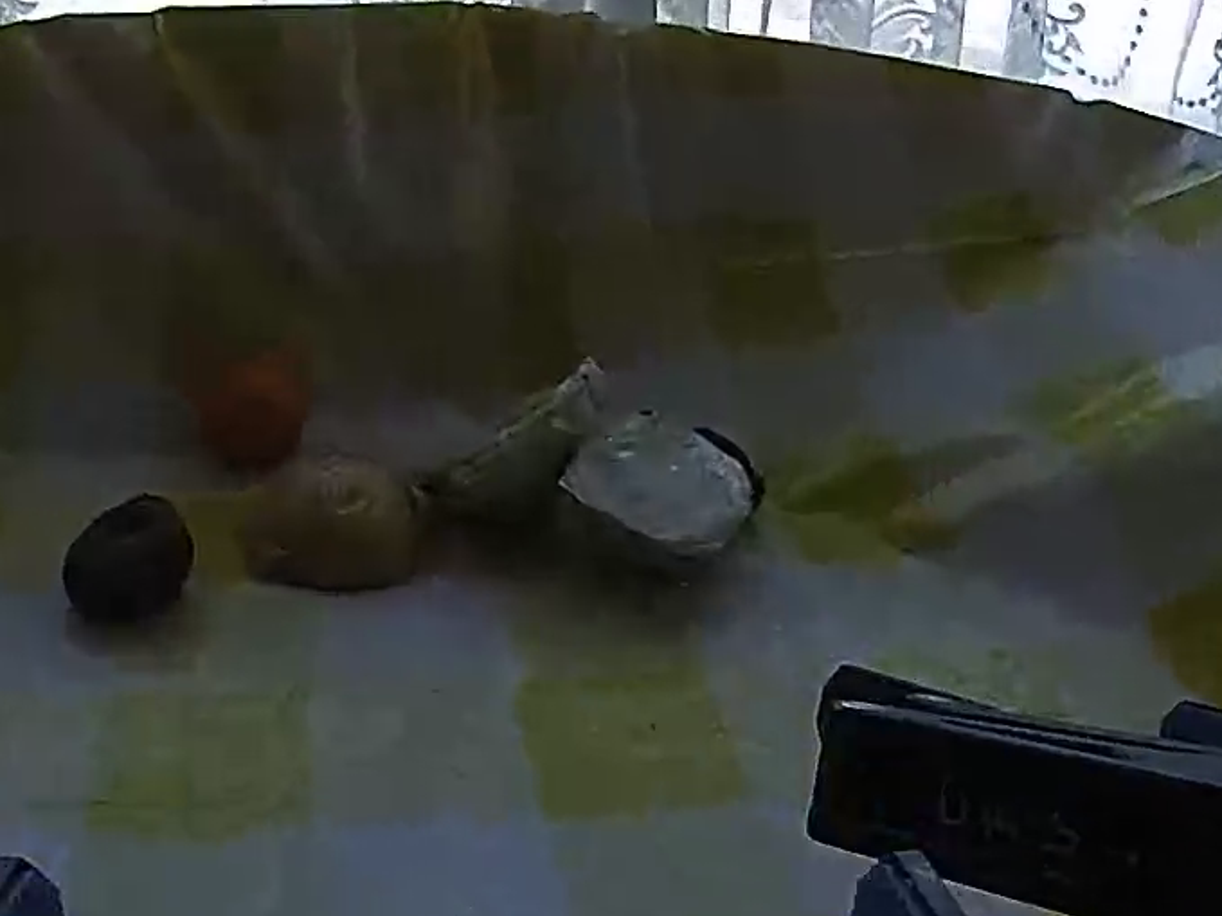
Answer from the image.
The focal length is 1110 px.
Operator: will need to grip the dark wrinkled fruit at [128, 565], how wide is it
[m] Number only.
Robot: 0.042
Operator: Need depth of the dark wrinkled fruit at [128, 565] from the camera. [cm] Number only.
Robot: 32.0
